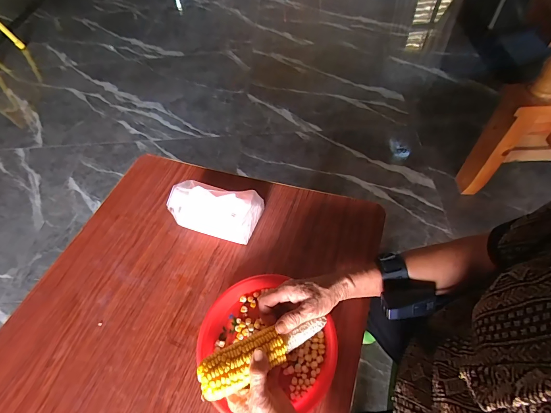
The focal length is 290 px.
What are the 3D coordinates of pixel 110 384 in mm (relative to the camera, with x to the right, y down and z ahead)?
(-251, 271, 450)

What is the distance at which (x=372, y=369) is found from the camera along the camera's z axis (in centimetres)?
82.4

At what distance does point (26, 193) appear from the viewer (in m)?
1.415

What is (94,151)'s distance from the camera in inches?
61.75

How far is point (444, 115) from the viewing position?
1669mm

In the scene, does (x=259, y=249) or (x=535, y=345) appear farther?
(x=259, y=249)

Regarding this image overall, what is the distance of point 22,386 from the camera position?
0.453m

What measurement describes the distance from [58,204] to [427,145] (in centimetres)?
185.5

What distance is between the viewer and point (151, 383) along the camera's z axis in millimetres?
445

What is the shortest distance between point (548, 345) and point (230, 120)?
166.1 cm

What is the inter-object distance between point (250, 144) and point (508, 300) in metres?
1.366

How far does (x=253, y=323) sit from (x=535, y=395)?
35.0cm

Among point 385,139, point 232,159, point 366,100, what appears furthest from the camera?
point 366,100

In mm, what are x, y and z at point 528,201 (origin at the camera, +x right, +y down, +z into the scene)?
(1019, -18, 1189)

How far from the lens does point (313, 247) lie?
21.35 inches

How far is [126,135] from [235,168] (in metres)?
0.730

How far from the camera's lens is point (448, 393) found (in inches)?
11.86

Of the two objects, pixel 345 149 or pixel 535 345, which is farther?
pixel 345 149

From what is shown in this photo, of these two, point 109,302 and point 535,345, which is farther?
point 109,302

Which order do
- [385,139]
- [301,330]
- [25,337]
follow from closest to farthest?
[301,330] < [25,337] < [385,139]

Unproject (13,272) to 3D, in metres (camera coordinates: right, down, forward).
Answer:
(-1.025, 0.259, 1.154)

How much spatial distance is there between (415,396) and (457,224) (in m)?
0.893

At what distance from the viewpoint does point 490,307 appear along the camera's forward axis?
29.2 centimetres
